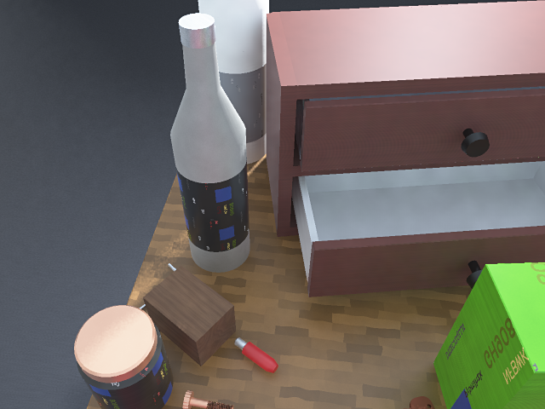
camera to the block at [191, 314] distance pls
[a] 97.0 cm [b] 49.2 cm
[b]
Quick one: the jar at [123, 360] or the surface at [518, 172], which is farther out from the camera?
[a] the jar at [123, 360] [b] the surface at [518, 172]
[b]
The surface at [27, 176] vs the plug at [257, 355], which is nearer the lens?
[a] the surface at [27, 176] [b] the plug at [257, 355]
[b]
